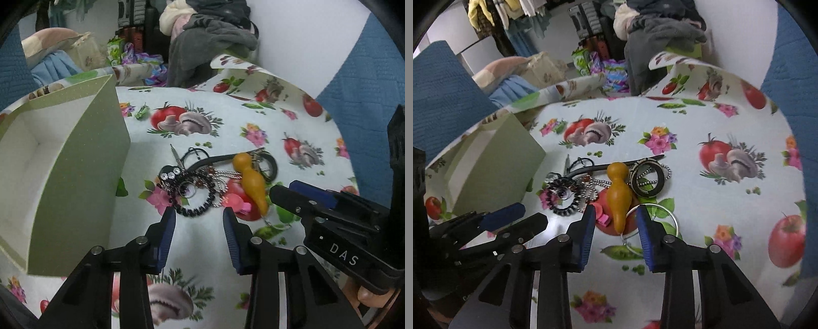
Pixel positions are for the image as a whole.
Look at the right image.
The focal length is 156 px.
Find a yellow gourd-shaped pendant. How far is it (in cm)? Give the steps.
Pixel: (619, 195)
Edges: (605, 198), (633, 198)
Size in pixels = 633 - 605 = 28 px
True size ~ 3.0 cm
Distance from the camera = focal length * true size / size in pixels = 156 * 3.0 / 28 = 16.7 cm
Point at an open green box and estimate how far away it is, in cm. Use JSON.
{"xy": [499, 172], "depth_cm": 18.3}
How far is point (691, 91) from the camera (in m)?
0.372
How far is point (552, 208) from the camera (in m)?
0.202
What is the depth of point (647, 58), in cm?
47.6
